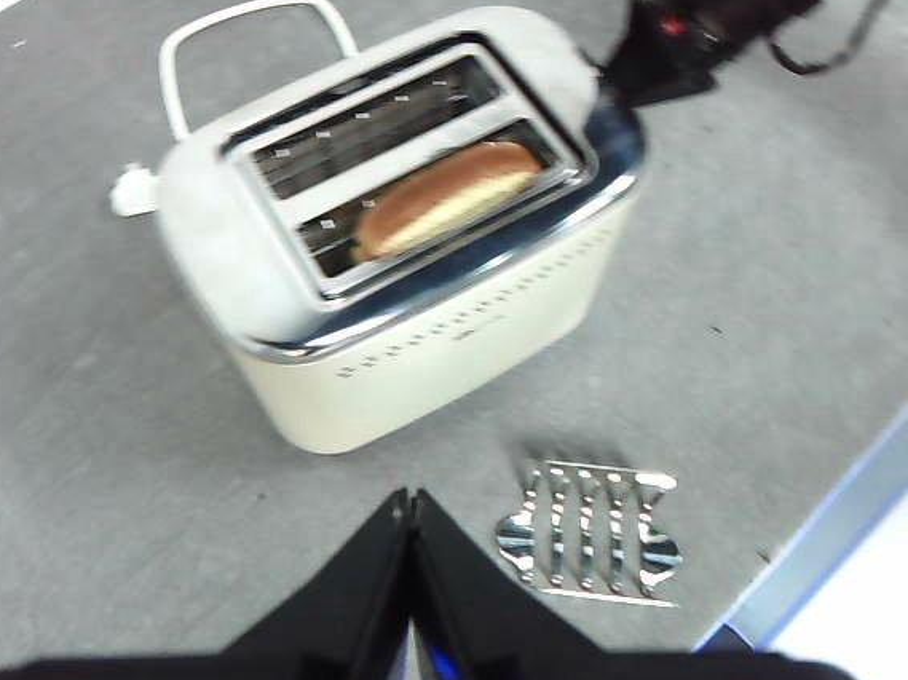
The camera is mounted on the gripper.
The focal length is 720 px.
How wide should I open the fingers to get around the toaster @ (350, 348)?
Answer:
I'd say 9.4 in.
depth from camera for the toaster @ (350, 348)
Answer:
About 13.7 in.
